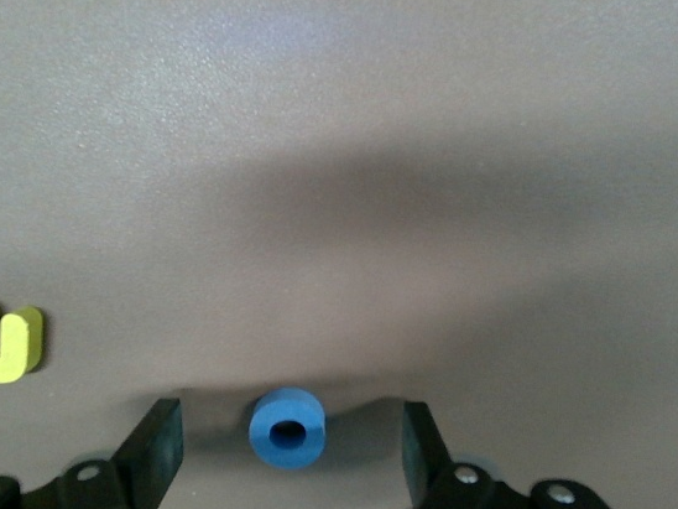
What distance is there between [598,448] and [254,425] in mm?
114

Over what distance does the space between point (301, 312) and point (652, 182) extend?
0.364ft

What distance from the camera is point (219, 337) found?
15.1 cm

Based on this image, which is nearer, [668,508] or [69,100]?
[69,100]

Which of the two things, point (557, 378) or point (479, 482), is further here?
point (557, 378)

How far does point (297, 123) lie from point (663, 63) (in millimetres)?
104

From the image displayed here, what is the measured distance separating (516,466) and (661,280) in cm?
7.5

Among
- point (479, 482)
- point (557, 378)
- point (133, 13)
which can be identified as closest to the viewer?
point (479, 482)

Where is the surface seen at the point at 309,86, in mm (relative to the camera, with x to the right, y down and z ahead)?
(-8, -47, 134)

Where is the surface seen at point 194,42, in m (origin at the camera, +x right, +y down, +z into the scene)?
(-0.040, -0.059, 0.131)

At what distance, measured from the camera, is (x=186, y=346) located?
0.151 metres

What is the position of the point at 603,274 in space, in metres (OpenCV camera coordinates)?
(0.080, 0.006, 0.147)

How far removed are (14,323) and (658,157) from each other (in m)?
0.196

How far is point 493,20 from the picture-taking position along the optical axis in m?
0.130

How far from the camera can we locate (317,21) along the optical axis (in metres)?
0.130

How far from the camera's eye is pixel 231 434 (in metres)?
0.159

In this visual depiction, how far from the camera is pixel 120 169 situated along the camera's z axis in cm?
13.9

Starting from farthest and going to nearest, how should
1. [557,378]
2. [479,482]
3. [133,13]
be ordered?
1. [557,378]
2. [133,13]
3. [479,482]

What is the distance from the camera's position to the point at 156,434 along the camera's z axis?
0.131 m

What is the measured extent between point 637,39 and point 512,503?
0.411ft

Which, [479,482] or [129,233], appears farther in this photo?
[129,233]

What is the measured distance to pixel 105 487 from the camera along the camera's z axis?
106 mm

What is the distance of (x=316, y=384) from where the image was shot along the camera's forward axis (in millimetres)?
155
